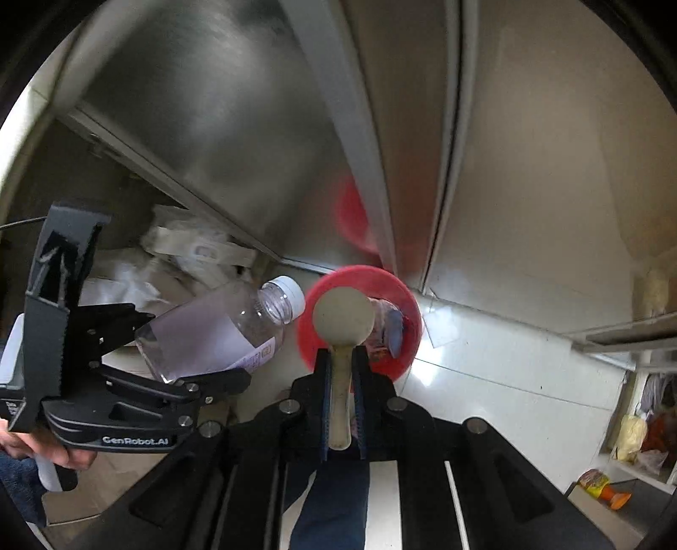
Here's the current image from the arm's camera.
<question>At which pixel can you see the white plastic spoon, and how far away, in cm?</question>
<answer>(343, 326), 12 centimetres</answer>
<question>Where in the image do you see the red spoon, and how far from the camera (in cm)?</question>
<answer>The camera can't see the red spoon from here.</answer>
